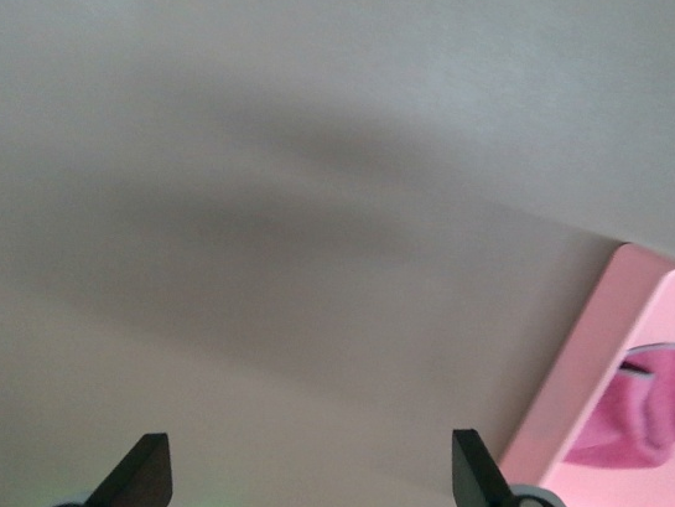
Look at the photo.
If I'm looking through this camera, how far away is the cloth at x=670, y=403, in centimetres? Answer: 45.3 centimetres
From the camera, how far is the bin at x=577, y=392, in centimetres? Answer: 38.9 centimetres
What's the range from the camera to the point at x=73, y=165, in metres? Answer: 0.479 metres
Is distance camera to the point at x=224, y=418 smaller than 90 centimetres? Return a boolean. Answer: true
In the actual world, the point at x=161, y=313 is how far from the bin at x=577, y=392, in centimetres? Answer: 41.1 centimetres
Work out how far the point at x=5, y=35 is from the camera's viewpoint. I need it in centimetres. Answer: 45.0 centimetres
